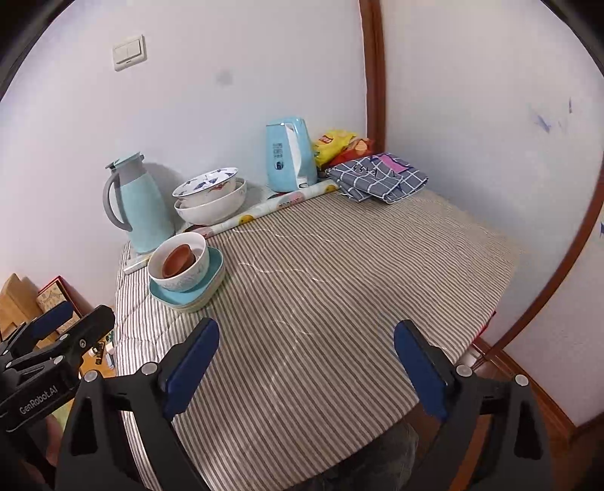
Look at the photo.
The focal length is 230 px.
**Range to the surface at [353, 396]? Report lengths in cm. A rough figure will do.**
Approximately 25 centimetres

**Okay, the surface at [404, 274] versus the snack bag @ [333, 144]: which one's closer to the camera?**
The surface at [404, 274]

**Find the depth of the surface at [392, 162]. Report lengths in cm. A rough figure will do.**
Approximately 66 centimetres

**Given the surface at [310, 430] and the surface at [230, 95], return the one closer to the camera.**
The surface at [310, 430]

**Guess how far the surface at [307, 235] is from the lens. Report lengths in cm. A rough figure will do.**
Approximately 50 centimetres

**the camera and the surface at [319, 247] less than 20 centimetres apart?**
No

